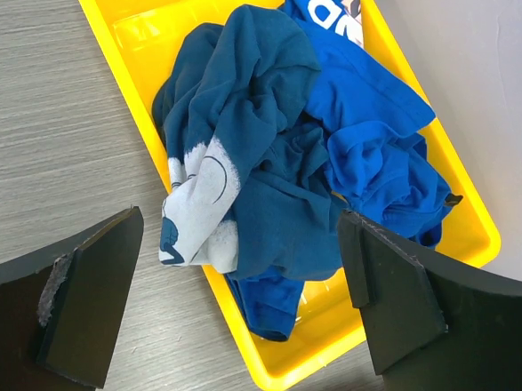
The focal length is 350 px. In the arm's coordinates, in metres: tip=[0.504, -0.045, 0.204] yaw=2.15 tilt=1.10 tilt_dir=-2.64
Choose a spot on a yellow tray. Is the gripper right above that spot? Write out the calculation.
Yellow tray: at (141, 8)
Going straight down, the gripper lands at: (225, 231)
Error right in the picture: about -0.078 m
Error up in the picture: about 0.219 m
Picture right, in the arm's axes = (cos(yaw), sin(yaw)) = (cos(2.15), sin(2.15)) = (-0.547, 0.837)
Picture up, in the arm's axes = (-sin(yaw), cos(yaw)) = (-0.837, -0.547)
Move = error right * picture right + error up * picture up = -0.078 * (-0.547, 0.837) + 0.219 * (-0.837, -0.547) = (-0.141, -0.185) m
Target = tip + move = (0.504, -0.045) + (-0.141, -0.185) = (0.363, -0.230) m
Length of the move = sqrt((-0.141)^2 + (-0.185)^2) = 0.233 m
Lined up (within 0.02 m)? 0.233 >= 0.02, so no
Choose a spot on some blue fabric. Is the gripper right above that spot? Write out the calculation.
Blue fabric: at (371, 115)
Going straight down, the gripper lands at: (225, 231)
Error right in the picture: about 0.119 m
Error up in the picture: about 0.096 m
Picture right, in the arm's axes = (cos(yaw), sin(yaw)) = (cos(2.15), sin(2.15)) = (-0.547, 0.837)
Picture up, in the arm's axes = (-sin(yaw), cos(yaw)) = (-0.837, -0.547)
Move = error right * picture right + error up * picture up = 0.119 * (-0.547, 0.837) + 0.096 * (-0.837, -0.547) = (-0.145, 0.047) m
Target = tip + move = (0.504, -0.045) + (-0.145, 0.047) = (0.359, 0.002) m
Length of the move = sqrt((-0.145)^2 + 0.047^2) = 0.152 m
Lined up (within 0.02 m)? 0.152 >= 0.02, so no
